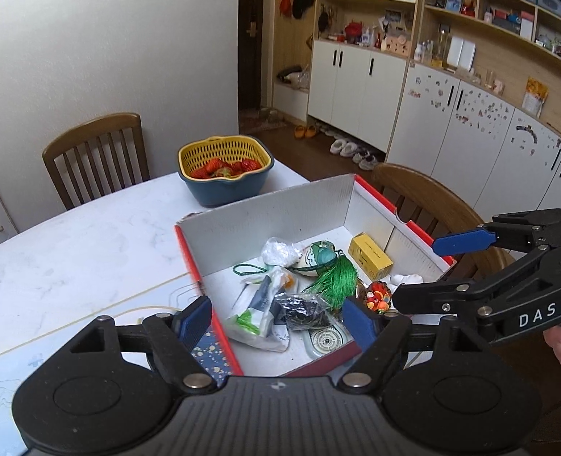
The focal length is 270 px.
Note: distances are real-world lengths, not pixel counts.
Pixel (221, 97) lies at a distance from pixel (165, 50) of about 1.2 ft.
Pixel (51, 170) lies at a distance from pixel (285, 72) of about 8.6 ft.
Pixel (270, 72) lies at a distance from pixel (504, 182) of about 8.3 ft.
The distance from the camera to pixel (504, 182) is 4.2 ft.
